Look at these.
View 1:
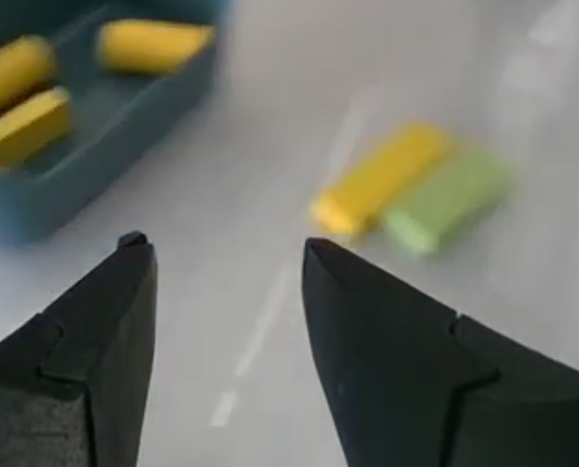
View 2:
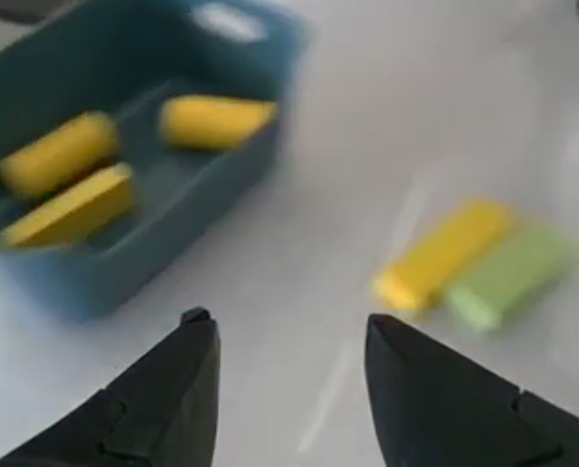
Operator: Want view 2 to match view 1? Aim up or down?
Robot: down
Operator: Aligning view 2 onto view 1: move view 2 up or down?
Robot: up
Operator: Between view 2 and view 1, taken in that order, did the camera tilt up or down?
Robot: down
